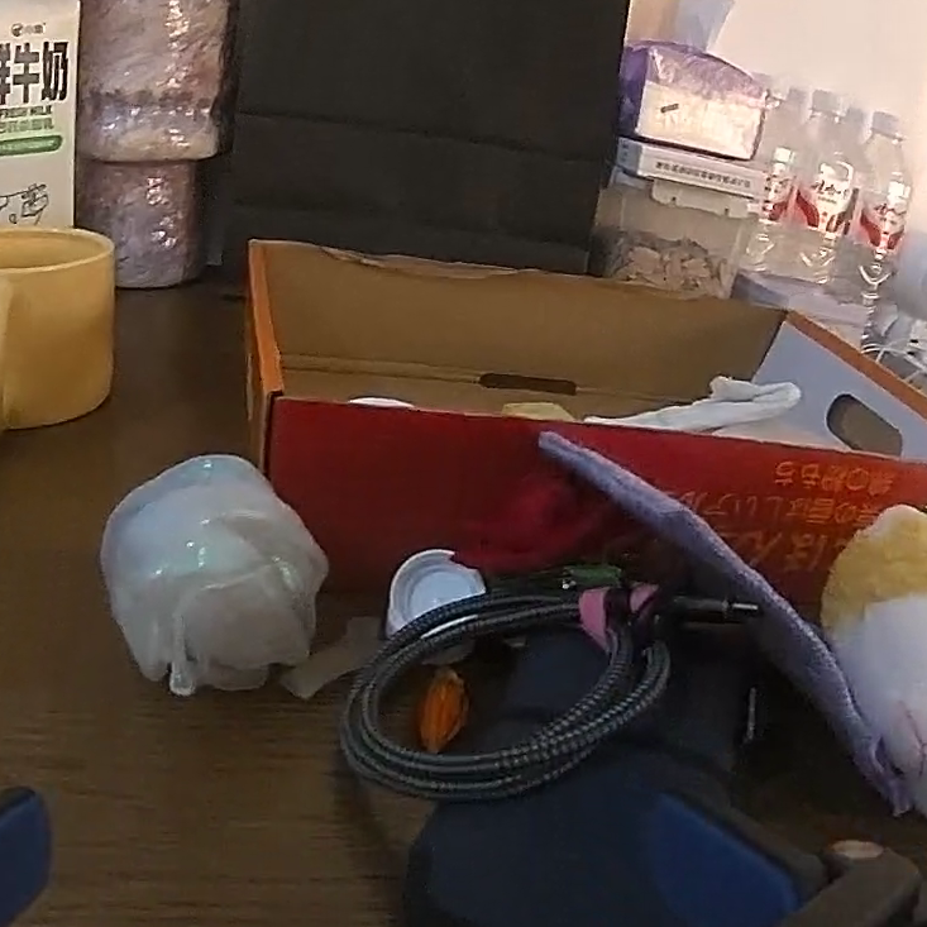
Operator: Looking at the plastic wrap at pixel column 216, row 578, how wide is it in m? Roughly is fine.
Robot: 0.06
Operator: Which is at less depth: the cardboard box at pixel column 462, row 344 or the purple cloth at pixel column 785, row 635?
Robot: purple cloth
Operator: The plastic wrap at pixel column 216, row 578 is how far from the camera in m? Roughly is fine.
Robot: 0.24
